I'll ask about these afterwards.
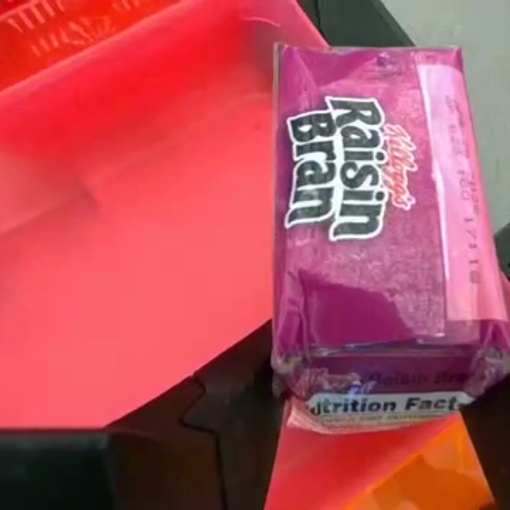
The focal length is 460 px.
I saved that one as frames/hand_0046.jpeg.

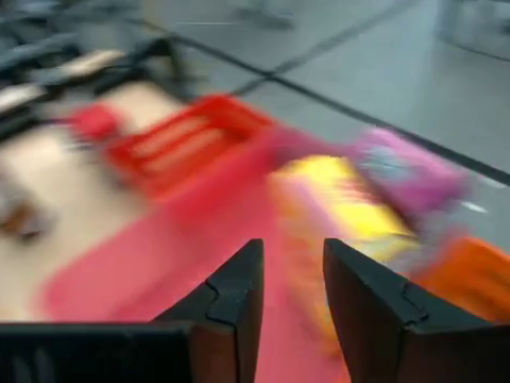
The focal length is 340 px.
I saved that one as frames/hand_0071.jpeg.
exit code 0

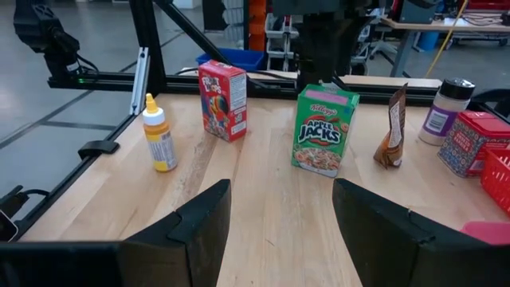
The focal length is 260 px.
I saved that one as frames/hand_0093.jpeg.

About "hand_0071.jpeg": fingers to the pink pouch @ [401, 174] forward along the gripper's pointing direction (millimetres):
87
